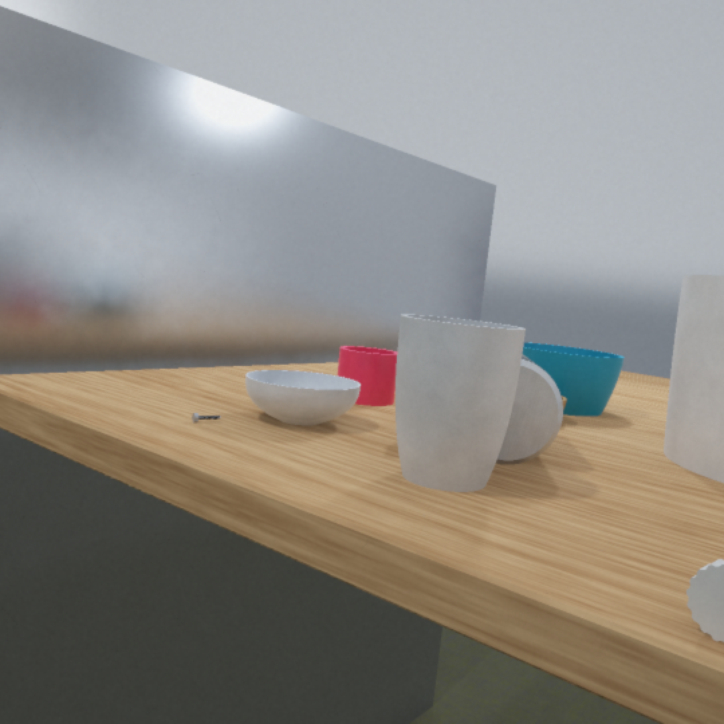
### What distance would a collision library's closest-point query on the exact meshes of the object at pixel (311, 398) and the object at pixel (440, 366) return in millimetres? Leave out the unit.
85

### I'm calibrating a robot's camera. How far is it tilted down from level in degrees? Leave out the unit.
7

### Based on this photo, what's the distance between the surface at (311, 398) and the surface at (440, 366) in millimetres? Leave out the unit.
150

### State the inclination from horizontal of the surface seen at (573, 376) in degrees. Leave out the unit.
80

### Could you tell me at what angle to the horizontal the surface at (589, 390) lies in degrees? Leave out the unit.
75

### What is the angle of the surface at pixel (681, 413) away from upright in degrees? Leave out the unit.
3

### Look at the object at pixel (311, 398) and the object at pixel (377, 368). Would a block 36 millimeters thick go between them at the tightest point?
yes

